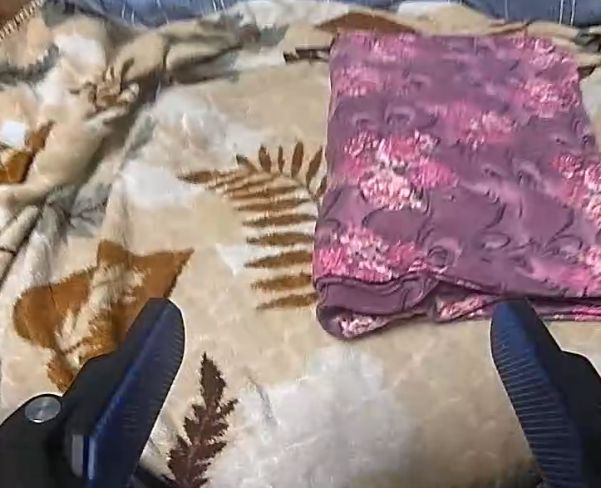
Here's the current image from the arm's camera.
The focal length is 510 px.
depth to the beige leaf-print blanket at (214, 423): 28.8 cm.
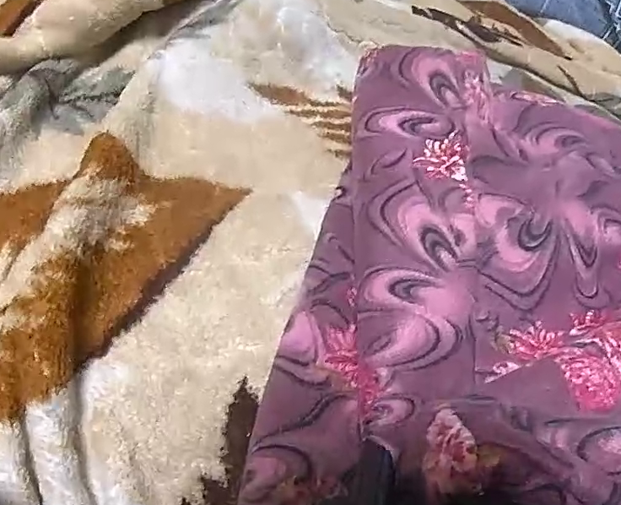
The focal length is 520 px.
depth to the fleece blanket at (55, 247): 15.9 cm.
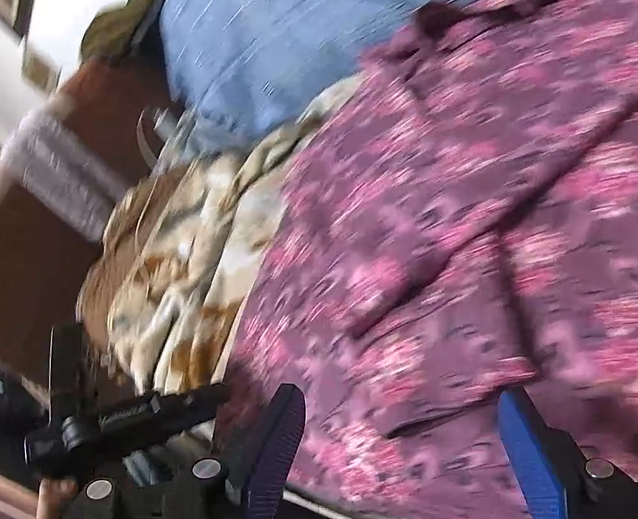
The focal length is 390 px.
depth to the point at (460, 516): 15.2 cm.
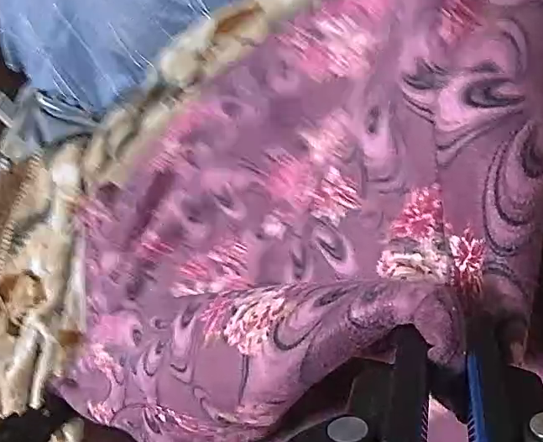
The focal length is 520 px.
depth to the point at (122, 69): 72.2 cm.
